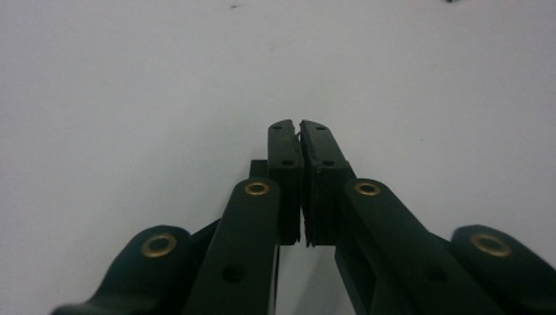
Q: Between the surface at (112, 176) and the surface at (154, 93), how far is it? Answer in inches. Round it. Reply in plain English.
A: The surface at (154, 93) and the surface at (112, 176) sit about 2 inches from each other.
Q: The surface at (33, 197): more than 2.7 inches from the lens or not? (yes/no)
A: Yes
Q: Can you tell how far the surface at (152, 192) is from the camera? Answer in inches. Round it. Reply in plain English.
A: Measured from the camera, the surface at (152, 192) is 5 inches away.
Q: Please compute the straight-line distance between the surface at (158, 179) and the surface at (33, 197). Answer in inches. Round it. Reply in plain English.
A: Straight-line distance, the surface at (158, 179) to the surface at (33, 197): 2 inches.
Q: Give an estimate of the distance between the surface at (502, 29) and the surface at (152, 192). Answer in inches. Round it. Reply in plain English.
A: From the surface at (502, 29) to the surface at (152, 192) it is 8 inches.
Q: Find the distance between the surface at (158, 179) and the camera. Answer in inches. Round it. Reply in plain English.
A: The camera sees the surface at (158, 179) at a depth of 5 inches.
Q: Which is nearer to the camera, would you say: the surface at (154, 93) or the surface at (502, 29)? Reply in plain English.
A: Of the two, the surface at (154, 93) and the surface at (502, 29), the one nearest the camera is the surface at (154, 93).
